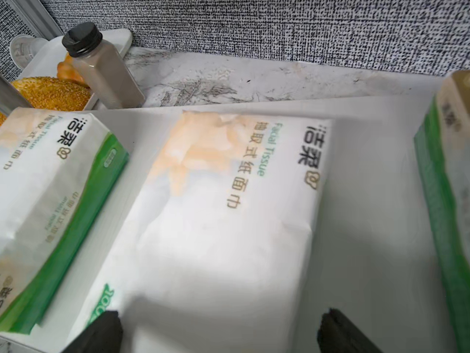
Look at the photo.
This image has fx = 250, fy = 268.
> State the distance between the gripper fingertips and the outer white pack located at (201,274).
About 20mm.
